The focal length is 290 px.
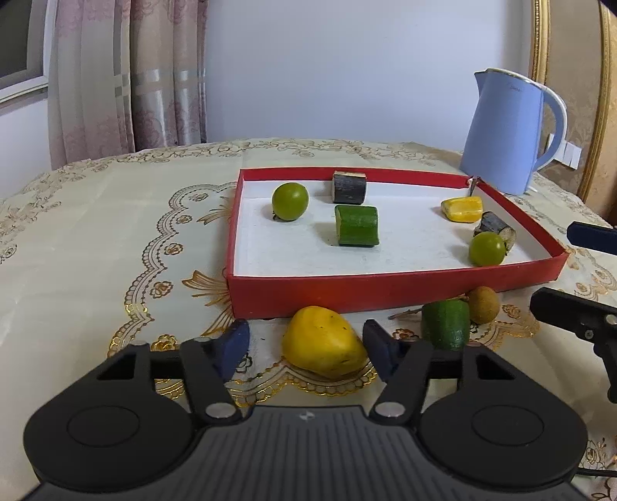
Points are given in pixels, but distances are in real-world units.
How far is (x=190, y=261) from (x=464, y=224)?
28.9 centimetres

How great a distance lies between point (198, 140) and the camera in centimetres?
96.6

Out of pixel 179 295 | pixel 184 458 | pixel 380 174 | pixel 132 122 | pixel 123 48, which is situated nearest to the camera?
pixel 184 458

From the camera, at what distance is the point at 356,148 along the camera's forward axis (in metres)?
0.515

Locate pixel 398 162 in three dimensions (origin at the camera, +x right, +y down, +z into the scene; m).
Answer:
(0.163, -0.167, 0.477)

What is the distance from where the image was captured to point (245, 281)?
152 mm

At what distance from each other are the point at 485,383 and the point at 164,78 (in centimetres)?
93.6

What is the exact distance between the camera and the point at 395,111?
37.90 inches

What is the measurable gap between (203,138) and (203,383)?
4.226ft

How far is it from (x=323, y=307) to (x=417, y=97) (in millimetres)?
1046

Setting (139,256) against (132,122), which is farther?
(132,122)

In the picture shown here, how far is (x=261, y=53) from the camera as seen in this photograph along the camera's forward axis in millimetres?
932

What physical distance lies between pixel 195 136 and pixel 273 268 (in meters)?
0.942

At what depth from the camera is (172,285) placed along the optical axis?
193 mm

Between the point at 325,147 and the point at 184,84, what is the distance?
698 mm

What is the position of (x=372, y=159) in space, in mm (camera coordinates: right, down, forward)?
(113, -166, 466)

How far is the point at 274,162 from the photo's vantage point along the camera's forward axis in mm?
409

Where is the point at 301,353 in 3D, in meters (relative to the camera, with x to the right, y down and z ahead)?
(-0.003, 0.048, 0.138)

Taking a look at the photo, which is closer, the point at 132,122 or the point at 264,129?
the point at 132,122

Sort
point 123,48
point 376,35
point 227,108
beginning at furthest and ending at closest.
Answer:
point 227,108 → point 376,35 → point 123,48

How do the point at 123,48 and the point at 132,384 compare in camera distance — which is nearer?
the point at 132,384

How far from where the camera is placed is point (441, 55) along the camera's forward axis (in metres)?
0.773

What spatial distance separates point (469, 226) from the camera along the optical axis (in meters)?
0.293
